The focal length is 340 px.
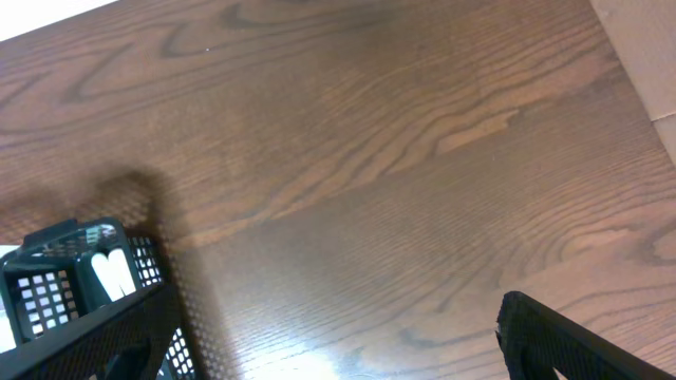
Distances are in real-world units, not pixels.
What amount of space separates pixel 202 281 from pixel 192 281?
1.2 cm

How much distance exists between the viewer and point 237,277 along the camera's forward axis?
0.417 meters

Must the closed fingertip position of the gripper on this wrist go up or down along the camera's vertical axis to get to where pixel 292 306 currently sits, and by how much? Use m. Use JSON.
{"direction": "down", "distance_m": 0.108}

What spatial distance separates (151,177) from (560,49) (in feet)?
1.824

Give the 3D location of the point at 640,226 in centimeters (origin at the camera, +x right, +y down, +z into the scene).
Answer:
(38.1, 4.7, 42.3)

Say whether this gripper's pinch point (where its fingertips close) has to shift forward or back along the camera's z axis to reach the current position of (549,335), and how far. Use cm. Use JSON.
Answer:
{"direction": "back", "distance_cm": 2.1}

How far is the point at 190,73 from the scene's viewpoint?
17.53 inches

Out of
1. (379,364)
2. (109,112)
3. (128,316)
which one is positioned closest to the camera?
(128,316)

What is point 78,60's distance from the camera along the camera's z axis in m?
0.447

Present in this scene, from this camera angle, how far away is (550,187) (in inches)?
16.86

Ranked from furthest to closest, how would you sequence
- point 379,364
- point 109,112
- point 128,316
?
point 109,112
point 379,364
point 128,316

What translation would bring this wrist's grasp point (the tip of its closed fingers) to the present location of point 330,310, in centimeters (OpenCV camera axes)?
(-0.6, 11.3, 31.8)

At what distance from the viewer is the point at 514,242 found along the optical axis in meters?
0.421

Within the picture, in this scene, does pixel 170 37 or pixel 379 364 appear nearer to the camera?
pixel 379 364

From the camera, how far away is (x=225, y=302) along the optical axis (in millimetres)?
414

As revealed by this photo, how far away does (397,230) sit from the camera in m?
0.423

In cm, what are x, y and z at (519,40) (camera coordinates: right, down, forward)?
(24.4, -19.6, 44.9)

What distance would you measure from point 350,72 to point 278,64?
0.094 m

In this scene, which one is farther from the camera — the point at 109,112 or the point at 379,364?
the point at 109,112

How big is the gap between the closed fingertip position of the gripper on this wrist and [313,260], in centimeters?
33.0

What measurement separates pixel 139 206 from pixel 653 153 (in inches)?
25.71

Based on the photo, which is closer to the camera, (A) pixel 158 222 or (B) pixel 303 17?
(A) pixel 158 222

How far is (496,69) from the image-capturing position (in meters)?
0.445

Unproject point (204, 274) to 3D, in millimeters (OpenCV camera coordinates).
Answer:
(-159, 106, 418)

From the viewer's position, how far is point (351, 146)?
17.11 inches

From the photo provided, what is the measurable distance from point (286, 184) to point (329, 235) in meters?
0.083
